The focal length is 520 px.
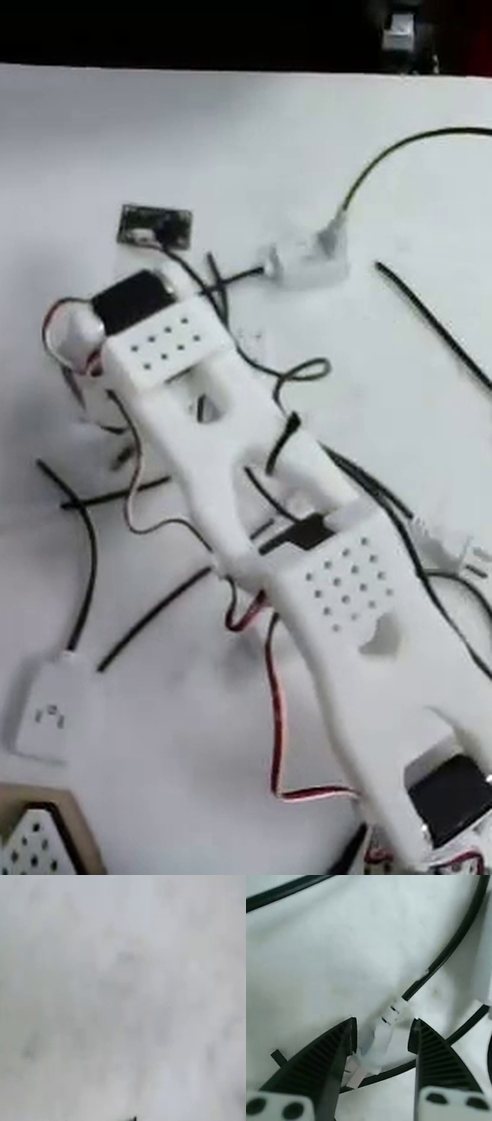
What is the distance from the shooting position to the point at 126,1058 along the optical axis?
0.20 metres

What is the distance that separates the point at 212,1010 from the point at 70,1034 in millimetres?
55

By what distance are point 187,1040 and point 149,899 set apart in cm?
5.7

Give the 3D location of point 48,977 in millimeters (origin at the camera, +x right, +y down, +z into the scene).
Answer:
(-29, -8, 205)

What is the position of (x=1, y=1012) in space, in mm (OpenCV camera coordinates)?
(-46, 6, 204)

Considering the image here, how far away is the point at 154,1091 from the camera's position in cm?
19.2

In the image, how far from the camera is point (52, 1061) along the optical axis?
0.20 meters

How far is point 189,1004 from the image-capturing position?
0.20 m

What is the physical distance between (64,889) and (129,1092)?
0.275ft

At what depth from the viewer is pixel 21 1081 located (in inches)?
7.80

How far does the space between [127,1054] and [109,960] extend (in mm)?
37

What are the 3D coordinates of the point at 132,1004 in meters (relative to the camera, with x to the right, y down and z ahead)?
(0.004, 0.003, 0.200)

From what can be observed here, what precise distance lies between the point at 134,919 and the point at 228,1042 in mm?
61

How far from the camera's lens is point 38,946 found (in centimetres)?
20.8

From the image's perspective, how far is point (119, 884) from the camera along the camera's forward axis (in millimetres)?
209

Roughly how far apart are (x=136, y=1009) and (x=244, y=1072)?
1.87 inches

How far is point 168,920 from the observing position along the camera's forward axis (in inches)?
8.06

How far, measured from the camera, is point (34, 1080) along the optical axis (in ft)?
0.65
